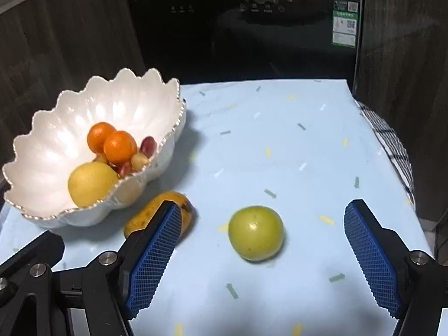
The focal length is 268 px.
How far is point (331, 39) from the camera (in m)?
0.45
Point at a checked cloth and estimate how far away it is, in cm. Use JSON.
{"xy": [388, 146], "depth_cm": 31.1}
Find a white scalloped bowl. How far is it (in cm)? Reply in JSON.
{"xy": [46, 146], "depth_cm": 31.7}
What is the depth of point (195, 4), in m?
0.52
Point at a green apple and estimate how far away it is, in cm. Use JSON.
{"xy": [255, 233], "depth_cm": 20.1}
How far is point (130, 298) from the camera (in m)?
0.06
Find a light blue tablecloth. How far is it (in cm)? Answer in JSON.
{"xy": [281, 310], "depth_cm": 18.2}
